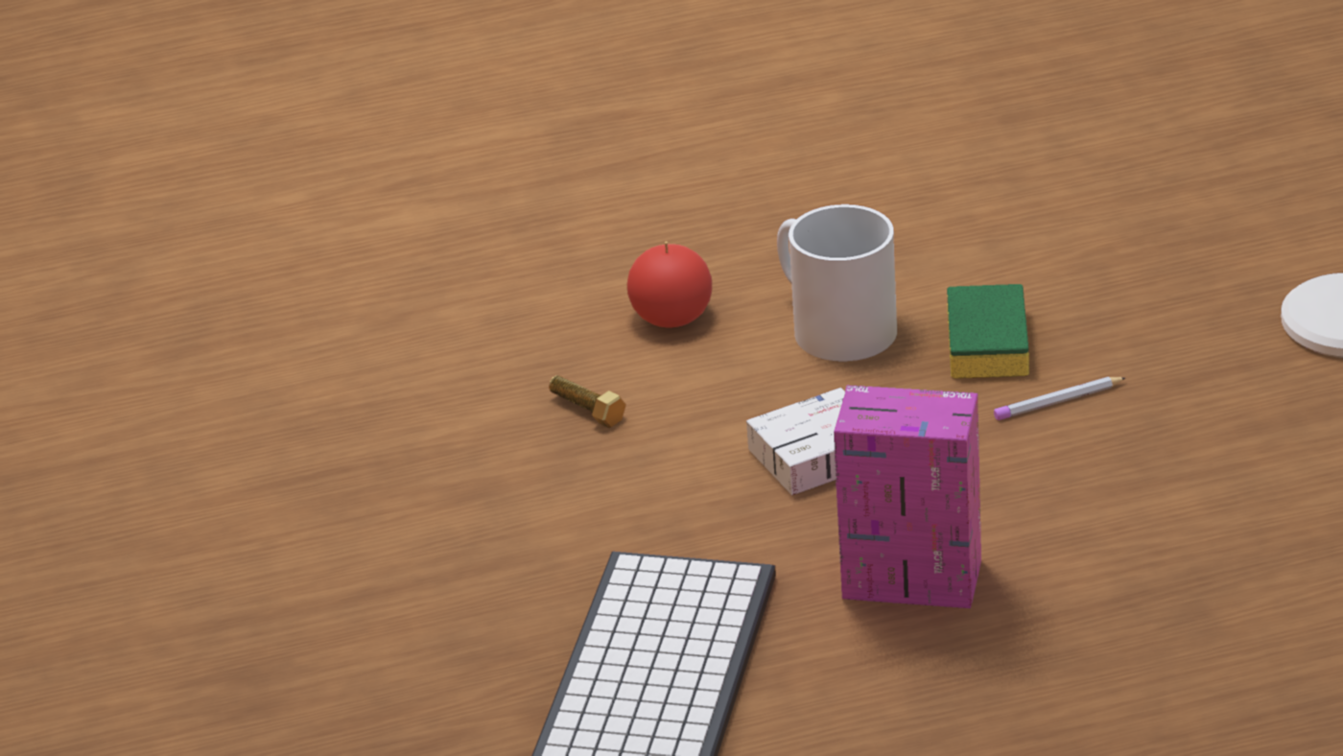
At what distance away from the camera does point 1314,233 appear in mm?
2980

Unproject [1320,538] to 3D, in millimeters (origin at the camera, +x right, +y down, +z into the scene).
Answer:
(499, 123, 2620)

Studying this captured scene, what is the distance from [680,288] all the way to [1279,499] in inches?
21.39

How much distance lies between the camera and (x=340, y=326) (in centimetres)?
296.4

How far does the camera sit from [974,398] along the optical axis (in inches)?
99.71

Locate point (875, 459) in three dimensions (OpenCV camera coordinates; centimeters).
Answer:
(15.0, 6.0, 251.7)

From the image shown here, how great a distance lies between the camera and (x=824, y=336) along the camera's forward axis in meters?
2.857

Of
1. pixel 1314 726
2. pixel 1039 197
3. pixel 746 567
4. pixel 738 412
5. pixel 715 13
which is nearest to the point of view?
pixel 1314 726

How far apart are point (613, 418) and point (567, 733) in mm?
408

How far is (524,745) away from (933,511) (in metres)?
0.350

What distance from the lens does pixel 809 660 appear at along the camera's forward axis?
100.03 inches

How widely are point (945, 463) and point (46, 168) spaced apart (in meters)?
1.103

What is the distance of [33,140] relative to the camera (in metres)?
3.273

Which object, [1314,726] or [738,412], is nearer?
[1314,726]

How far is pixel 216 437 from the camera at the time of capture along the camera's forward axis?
9.308 ft

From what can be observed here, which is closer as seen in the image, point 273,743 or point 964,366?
point 273,743

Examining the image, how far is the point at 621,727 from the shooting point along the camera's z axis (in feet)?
8.088

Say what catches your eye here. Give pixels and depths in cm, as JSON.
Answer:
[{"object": "box", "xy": [798, 441], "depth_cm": 272.3}, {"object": "keyboard", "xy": [658, 658], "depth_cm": 252.8}]
